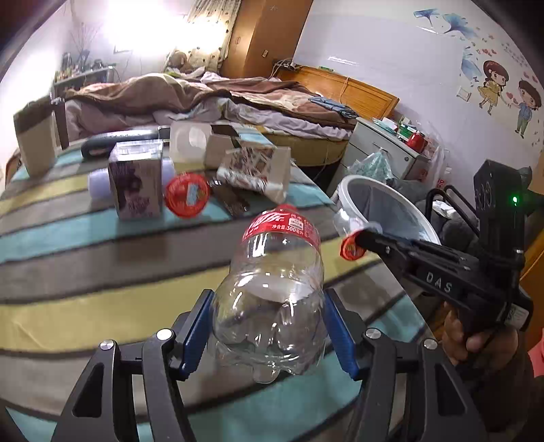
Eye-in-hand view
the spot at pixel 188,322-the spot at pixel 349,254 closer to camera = spot at pixel 188,322
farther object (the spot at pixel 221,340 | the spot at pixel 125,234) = spot at pixel 125,234
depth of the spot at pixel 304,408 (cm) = 10.6
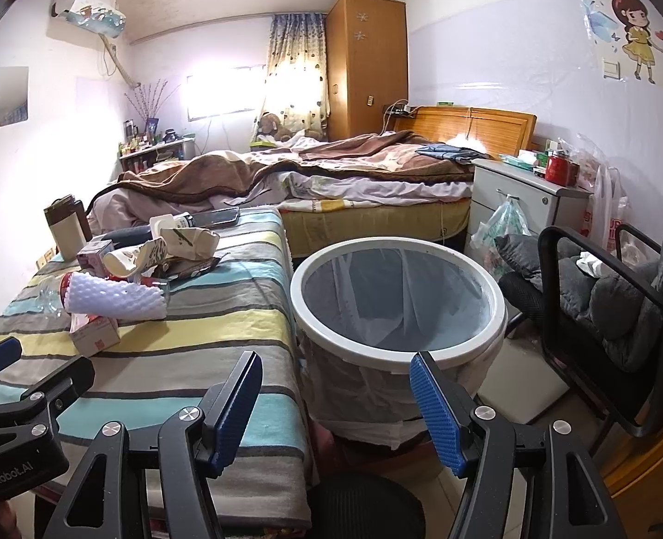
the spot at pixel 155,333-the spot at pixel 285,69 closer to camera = spot at pixel 155,333
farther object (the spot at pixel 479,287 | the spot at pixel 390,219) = spot at pixel 390,219
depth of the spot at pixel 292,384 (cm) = 20.8
